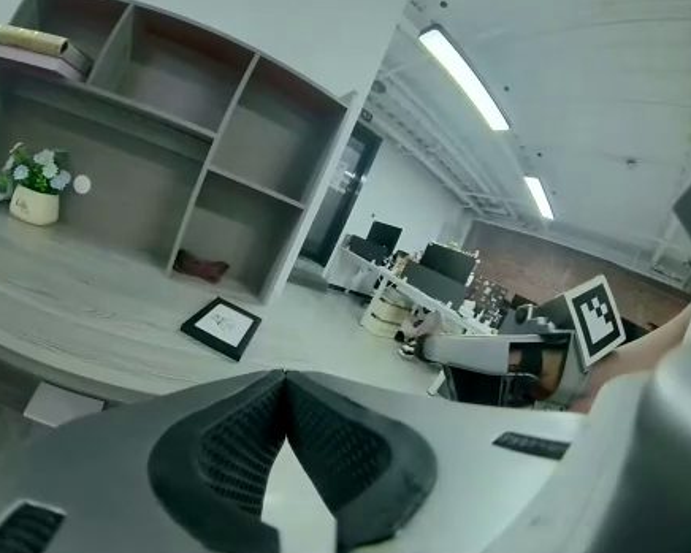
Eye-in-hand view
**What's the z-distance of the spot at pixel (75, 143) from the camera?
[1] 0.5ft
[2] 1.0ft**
[2]

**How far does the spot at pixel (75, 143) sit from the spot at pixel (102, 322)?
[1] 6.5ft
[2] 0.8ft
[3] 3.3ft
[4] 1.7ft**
[4]

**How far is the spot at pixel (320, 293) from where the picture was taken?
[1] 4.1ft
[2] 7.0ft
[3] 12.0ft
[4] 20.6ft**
[3]

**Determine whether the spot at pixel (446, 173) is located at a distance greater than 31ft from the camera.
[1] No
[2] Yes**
[1]

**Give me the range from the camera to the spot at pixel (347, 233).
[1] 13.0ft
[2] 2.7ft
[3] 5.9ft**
[1]

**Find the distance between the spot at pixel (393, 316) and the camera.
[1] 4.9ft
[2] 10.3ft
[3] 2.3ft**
[2]

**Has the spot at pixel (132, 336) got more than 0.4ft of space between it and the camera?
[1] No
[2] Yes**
[2]

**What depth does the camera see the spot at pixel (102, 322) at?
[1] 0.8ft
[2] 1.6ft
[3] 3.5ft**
[1]

